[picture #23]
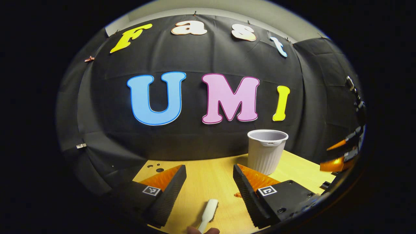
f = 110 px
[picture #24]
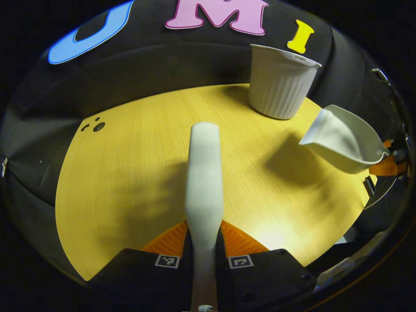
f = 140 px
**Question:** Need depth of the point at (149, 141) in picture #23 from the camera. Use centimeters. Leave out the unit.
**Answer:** 50.5

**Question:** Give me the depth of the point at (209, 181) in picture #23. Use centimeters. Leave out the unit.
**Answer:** 42.5

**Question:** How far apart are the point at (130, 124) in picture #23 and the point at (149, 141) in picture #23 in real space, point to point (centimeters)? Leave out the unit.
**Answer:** 15.8

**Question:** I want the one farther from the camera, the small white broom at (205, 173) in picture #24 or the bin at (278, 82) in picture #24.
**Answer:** bin

